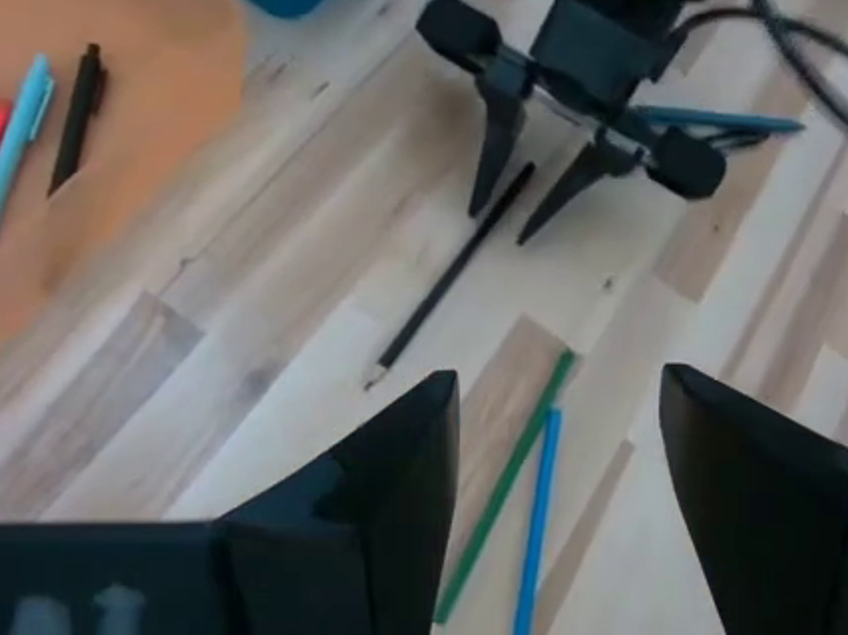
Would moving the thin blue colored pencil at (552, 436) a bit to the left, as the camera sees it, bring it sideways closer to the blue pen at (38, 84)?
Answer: Yes.
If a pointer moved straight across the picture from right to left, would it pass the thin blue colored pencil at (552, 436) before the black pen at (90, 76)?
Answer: Yes.
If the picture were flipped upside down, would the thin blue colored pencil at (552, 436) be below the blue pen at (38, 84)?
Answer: No.
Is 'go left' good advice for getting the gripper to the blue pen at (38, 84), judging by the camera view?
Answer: Yes.
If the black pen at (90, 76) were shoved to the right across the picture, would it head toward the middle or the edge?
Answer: The middle.
